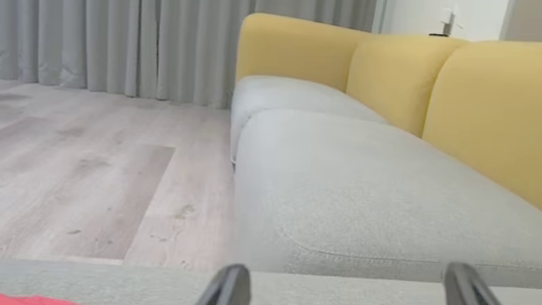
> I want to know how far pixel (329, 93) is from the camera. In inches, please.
~92.0 inches.
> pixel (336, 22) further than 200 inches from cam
No.
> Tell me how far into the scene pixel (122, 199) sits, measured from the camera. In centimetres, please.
~165.0 centimetres.
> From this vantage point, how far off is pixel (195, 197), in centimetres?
~175.2 centimetres.
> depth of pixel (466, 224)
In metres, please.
~0.696 metres.
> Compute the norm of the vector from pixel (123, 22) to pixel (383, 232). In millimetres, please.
~3280 millimetres.
